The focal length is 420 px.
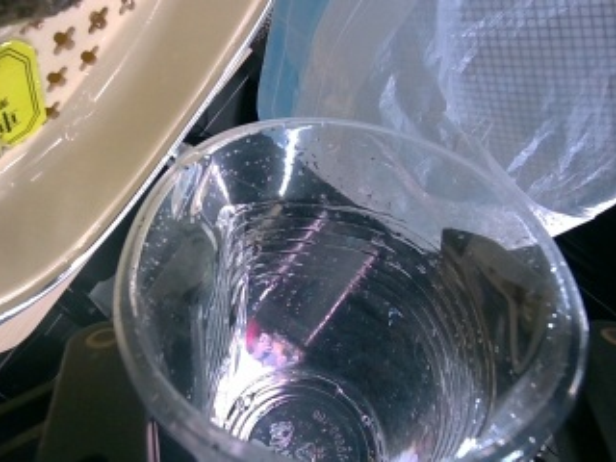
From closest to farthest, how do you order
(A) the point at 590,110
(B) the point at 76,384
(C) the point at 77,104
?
(B) the point at 76,384 < (C) the point at 77,104 < (A) the point at 590,110

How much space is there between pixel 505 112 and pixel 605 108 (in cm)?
3.6

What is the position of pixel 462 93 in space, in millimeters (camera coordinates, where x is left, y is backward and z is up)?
(-58, -157, 51)

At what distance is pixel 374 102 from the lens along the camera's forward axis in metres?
0.184

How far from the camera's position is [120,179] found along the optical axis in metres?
0.130

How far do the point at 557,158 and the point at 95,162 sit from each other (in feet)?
0.534

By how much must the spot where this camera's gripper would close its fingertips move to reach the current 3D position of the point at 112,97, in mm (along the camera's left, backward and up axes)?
(65, -11, 47)

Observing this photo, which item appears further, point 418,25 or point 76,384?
point 418,25

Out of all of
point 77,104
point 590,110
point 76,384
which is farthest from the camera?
point 590,110

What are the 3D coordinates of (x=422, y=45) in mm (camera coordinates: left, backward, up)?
(-43, -158, 70)

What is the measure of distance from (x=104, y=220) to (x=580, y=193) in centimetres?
17.2

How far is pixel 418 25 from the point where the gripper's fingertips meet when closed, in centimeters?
9.9

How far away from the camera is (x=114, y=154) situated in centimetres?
12.8

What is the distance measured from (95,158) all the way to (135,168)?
0.012m

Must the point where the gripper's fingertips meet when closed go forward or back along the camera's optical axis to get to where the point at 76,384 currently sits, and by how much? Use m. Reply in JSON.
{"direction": "back", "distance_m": 0.055}

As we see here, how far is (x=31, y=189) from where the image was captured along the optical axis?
11.9 cm

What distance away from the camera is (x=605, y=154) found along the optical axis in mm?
159

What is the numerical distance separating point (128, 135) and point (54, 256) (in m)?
0.042

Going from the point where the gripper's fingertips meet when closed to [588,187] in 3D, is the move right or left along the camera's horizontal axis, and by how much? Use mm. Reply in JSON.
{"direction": "right", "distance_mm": 101}

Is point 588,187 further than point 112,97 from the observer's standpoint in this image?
Yes

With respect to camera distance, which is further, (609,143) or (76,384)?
(609,143)

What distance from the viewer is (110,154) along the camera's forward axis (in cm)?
12.8

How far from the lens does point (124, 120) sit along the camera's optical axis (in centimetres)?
12.7

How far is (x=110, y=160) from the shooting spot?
12.8cm

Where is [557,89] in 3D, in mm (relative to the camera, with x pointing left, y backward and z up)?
(-89, -151, 51)

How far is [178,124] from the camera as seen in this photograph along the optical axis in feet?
0.437

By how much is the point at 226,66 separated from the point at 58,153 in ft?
0.188
